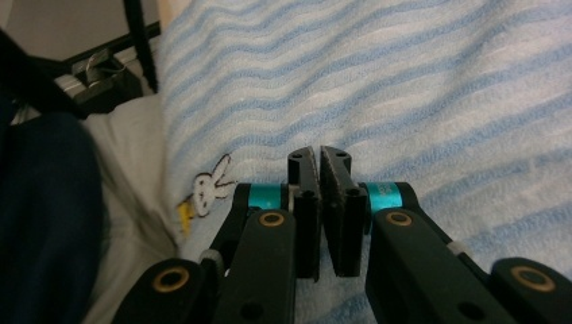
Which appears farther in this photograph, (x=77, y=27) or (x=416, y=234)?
(x=77, y=27)

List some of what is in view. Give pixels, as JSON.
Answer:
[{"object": "rabbit motif", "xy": [208, 185]}]

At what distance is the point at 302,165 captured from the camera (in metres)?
0.095

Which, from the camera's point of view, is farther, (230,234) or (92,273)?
(92,273)

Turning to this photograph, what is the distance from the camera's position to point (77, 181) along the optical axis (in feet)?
0.855

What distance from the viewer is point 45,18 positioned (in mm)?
1377

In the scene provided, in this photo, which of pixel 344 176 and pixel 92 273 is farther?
pixel 92 273

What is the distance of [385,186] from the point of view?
0.085m

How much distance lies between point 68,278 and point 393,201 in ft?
0.856

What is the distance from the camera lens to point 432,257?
0.187 feet

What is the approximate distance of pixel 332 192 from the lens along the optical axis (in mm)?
86

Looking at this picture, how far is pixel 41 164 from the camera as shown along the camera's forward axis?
0.833 feet

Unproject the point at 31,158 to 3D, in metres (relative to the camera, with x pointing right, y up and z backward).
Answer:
(-0.222, 0.004, -0.255)

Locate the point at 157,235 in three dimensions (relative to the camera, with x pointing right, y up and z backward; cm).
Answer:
(-11.8, -6.7, -26.9)

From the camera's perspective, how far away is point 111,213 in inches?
10.77

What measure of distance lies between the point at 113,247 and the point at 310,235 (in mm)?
247

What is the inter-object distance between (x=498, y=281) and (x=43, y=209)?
297 mm

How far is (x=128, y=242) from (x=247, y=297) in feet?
0.846
